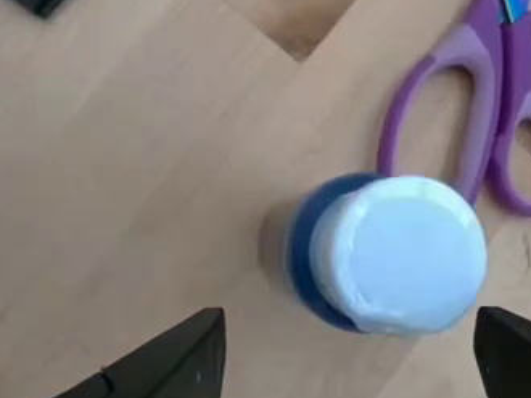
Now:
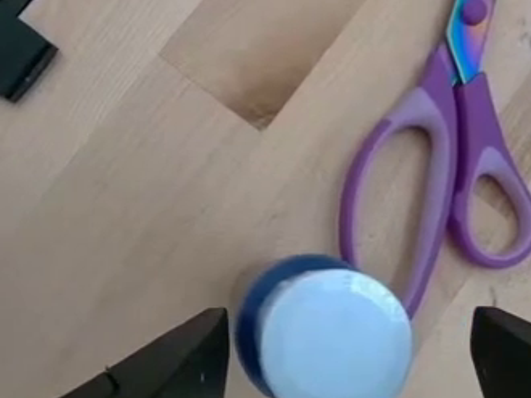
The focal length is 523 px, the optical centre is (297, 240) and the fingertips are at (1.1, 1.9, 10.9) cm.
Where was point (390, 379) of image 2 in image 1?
[461, 298]
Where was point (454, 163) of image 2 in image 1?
[498, 104]
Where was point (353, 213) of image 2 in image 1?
[392, 151]
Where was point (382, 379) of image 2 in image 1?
[454, 297]
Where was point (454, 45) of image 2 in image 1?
out of view
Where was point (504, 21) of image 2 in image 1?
out of view
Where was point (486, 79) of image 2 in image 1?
out of view
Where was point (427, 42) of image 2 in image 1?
out of view
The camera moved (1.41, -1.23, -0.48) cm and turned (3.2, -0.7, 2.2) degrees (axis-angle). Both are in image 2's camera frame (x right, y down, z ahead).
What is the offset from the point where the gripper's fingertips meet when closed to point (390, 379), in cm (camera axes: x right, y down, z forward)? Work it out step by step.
Same point in image 1: (461, 298)
Lens distortion: small
Without the rotation = (461, 298) rotated by (-3.2, 0.7, -2.2) degrees = (472, 322)
Disparity in x = 472 - 390 = 82 px
Pixels from centre = 472 - 297 = 175 px
Depth = (focal length × move right - pixels from centre × move ahead) / disparity = (523 × 1.41 - 175 × (-0.48)) / 82 = (737.43 - (-84)) / 82 = 821.43 / 82 = 10.0 cm
Right of the camera = (x - centre x) × depth / focal length = (390 - 297) × 10.0 / 523 = 1.8 cm
Down from the camera = (y - centre y) × depth / focal length = (379 - 240) × 10.0 / 523 = 2.7 cm
Offset = (right, down, depth) - fingertips = (1.8, 2.7, 10.0) - (1.1, 1.9, 10.9) = (0.7, 0.8, -0.9) cm
Between the fingers? yes
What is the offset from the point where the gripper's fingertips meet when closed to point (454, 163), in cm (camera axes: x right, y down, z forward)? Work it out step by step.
Same point in image 1: (498, 104)
Lens distortion: small
Without the rotation = (498, 104) rotated by (-3.2, 0.7, -2.2) degrees = (498, 127)
Disparity in x = 498 - 454 = 44 px
Pixels from centre = 498 - 297 = 201 px
Depth = (focal length × move right - pixels from centre × move ahead) / disparity = (523 × 1.41 - 201 × (-0.48)) / 44 = (737.43 - (-96.48)) / 44 = 833.91 / 44 = 19.0 cm
Right of the camera = (x - centre x) × depth / focal length = (454 - 297) × 19.0 / 523 = 5.7 cm
Down from the camera = (y - centre y) × depth / focal length = (163 - 240) × 19.0 / 523 = -2.8 cm
Offset = (right, down, depth) - fingertips = (5.7, -2.8, 19.0) - (1.1, 1.9, 10.9) = (4.6, -4.7, 8.1) cm
Between the fingers? no
